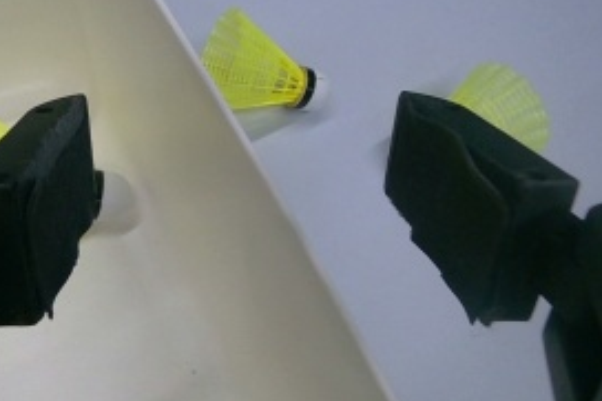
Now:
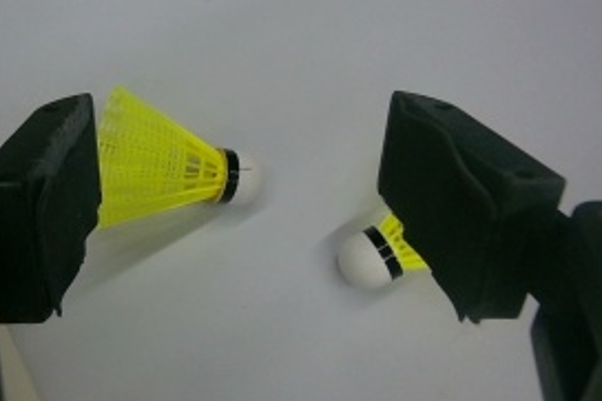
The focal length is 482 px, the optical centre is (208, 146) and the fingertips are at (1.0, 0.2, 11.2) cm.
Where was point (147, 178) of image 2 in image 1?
[248, 86]
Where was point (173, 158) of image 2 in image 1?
[269, 71]
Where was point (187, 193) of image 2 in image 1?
[277, 96]
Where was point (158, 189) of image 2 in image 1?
[254, 95]
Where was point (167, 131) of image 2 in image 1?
[267, 50]
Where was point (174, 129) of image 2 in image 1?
[273, 49]
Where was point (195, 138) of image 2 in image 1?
[287, 57]
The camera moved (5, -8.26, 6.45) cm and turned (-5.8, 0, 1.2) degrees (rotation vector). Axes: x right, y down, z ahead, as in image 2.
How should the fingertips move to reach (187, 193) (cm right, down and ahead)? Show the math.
Same point in image 1: (277, 96)
Lens distortion: small
Corrected for the turn = (277, 96) rotated by (5.8, 0, -1.2) degrees = (277, 45)
Shift in y = 45 - 193 = -148 px
Pixels from centre = 45 - 146 = -101 px
Depth = (focal length * move down - pixels from centre * move ahead) / shift = (482 * (-8.26) - (-101) * 6.45) / (-148) = (-3981.32 - (-651.45)) / (-148) = -3329.87 / (-148) = 22.5 cm
Right of the camera = (x - centre x) * depth / focal length = (187 - 208) * 22.5 / 482 = -1.0 cm
Down from the camera = (y - centre y) * depth / focal length = (193 - 146) * 22.5 / 482 = 2.2 cm
From the fingertips = (right, down, depth) - fingertips = (-1.0, 2.2, 22.5) - (1.0, 0.2, 11.2) = (-2.0, 2.0, 11.3) cm
Between the fingers? no
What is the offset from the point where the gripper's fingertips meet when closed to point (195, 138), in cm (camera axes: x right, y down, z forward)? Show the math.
Same point in image 1: (287, 57)
Lens distortion: small
Corrected for the turn = (287, 57) rotated by (5.8, 0, -1.2) degrees = (286, 4)
Shift in y = 4 - 138 = -134 px
Pixels from centre = 4 - 146 = -142 px
Depth = (focal length * move down - pixels from centre * move ahead) / shift = (482 * (-8.26) - (-142) * 6.45) / (-134) = (-3981.32 - (-915.9)) / (-134) = -3065.42 / (-134) = 22.9 cm
Right of the camera = (x - centre x) * depth / focal length = (195 - 208) * 22.9 / 482 = -0.6 cm
Down from the camera = (y - centre y) * depth / focal length = (138 - 146) * 22.9 / 482 = -0.4 cm
From the fingertips = (right, down, depth) - fingertips = (-0.6, -0.4, 22.9) - (1.0, 0.2, 11.2) = (-1.6, -0.6, 11.7) cm
Between the fingers? no
